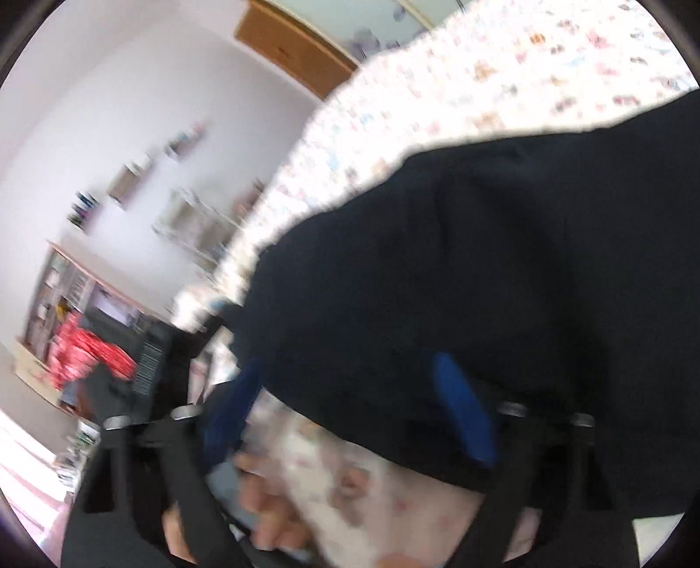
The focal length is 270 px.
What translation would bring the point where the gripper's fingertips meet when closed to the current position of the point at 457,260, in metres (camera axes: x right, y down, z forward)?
(0.056, -0.049, 0.008)

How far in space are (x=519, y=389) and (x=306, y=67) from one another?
3.432 m

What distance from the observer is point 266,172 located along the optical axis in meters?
2.439

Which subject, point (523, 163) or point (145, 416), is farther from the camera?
point (523, 163)

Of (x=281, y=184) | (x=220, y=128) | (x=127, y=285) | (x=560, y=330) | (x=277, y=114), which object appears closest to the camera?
(x=560, y=330)

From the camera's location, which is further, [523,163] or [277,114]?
[277,114]

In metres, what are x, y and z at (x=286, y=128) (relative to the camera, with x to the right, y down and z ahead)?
(-0.713, -1.729, 2.583)

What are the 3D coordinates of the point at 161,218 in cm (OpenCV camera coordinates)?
(-143.8, -49.8, 163.9)

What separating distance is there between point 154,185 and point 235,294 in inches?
83.42

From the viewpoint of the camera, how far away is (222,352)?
0.397 metres

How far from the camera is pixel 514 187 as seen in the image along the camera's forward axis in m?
0.121

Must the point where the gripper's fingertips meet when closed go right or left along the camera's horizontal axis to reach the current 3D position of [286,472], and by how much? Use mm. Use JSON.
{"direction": "left", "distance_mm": 50}

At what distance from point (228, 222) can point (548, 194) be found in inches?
90.30

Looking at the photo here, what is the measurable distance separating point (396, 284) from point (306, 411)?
109mm

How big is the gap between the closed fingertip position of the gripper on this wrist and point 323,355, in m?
0.068

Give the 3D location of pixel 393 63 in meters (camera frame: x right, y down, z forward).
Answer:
(0.136, -0.711, 0.646)

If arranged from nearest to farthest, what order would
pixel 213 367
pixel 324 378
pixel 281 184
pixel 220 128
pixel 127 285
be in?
pixel 324 378
pixel 213 367
pixel 281 184
pixel 127 285
pixel 220 128

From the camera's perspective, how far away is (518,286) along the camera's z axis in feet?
0.352

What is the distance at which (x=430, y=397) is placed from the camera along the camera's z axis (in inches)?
4.71

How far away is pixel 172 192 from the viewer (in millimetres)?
1685

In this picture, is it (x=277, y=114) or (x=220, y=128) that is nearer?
(x=220, y=128)

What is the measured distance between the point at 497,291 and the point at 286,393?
172mm

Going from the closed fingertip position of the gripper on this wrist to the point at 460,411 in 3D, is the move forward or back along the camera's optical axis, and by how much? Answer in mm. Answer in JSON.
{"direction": "back", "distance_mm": 42}

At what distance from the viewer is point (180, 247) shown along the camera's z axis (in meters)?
1.926

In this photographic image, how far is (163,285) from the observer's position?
72.09 inches

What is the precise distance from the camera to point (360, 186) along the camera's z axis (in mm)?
360

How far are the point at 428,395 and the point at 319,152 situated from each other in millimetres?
642
